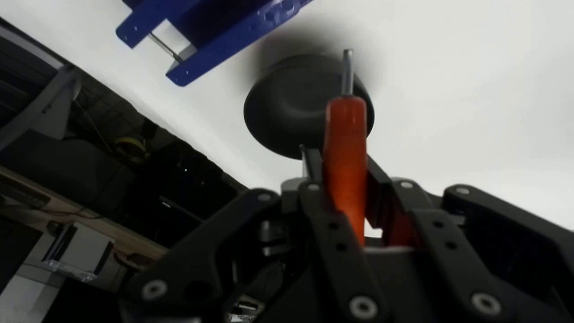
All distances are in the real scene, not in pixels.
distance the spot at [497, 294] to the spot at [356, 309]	0.031 m
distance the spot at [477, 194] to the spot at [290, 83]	0.321 m
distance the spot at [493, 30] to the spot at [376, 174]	0.297 m
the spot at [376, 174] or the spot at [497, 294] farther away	the spot at [376, 174]
